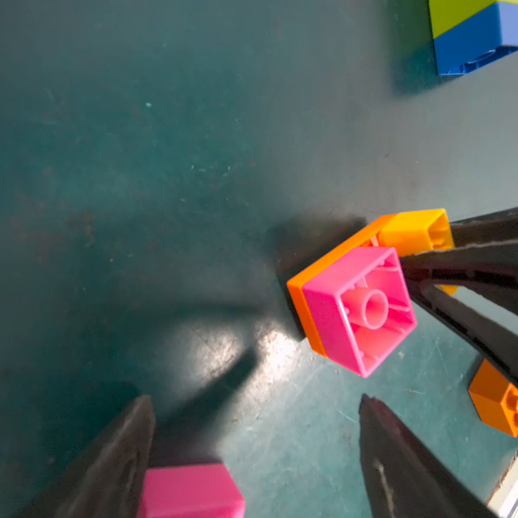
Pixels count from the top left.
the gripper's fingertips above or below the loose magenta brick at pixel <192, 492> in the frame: above
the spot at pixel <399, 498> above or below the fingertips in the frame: below
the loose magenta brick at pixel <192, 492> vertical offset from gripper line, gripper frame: 0.5 inches down
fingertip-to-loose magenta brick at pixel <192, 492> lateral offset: 0.8 inches left
